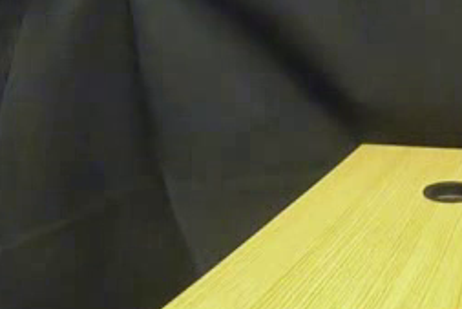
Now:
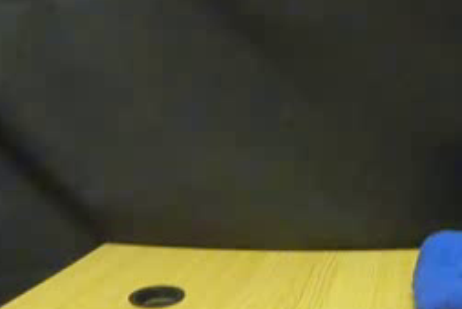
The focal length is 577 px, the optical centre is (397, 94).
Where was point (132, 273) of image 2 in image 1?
[408, 171]
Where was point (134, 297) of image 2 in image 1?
[427, 192]
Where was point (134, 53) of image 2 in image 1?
out of view
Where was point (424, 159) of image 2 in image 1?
out of view
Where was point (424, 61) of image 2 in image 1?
out of view
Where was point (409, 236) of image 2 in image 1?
out of view
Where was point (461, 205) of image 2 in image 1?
out of view
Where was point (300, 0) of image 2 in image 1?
out of view
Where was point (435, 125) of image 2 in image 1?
out of view
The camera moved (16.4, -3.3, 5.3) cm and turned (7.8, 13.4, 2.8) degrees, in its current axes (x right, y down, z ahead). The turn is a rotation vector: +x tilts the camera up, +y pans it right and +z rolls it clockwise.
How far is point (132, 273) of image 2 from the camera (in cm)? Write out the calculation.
In image 1: (408, 171)
Lens distortion: too large to triangulate
Depth by eye ≈ 55.4 cm
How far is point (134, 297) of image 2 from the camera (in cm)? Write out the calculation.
In image 1: (427, 192)
Lens distortion: too large to triangulate
Depth by eye ≈ 49.7 cm
